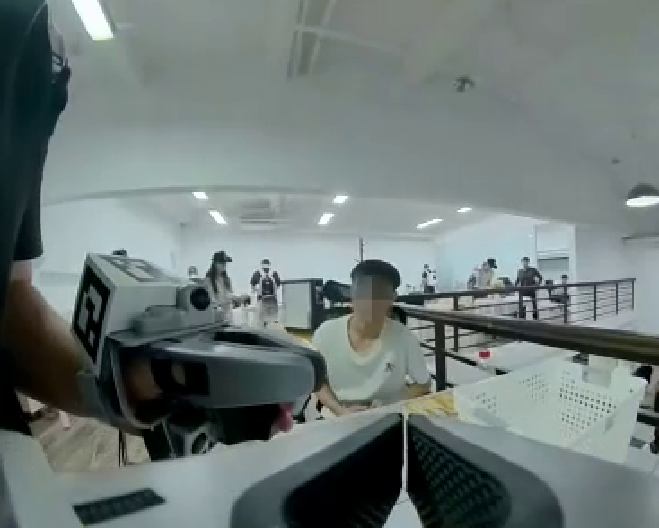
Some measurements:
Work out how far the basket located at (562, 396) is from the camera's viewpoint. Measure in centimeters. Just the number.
46

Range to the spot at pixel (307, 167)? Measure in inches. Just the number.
111

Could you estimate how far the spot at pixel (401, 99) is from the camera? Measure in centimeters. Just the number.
292

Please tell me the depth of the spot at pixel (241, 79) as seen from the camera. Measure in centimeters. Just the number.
266

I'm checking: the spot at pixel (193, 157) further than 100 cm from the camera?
yes

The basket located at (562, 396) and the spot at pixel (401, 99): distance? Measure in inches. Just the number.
133

